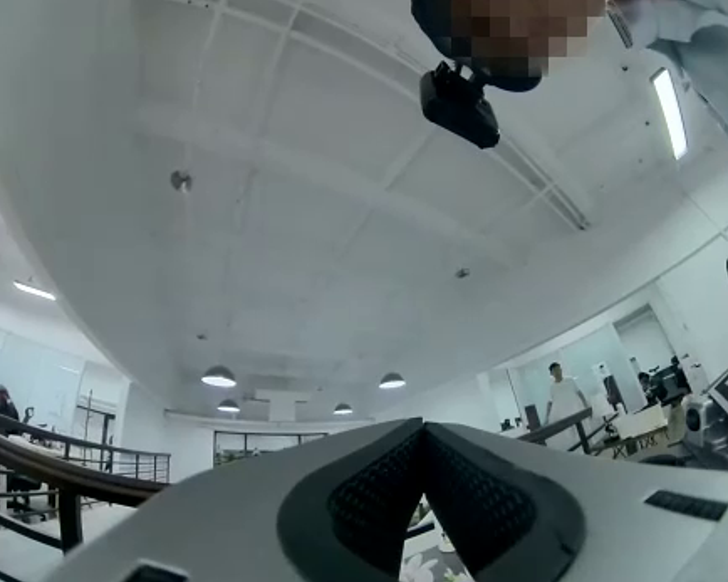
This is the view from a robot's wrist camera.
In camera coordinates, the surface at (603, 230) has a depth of 8.2 feet.
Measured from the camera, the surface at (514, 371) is 16.1 feet away.
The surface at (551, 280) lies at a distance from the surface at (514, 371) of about 9.0 feet.
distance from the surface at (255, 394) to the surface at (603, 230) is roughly 25.1 feet
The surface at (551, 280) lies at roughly 10.3 feet from the camera.
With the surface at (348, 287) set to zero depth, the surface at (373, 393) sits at 9.1 feet.
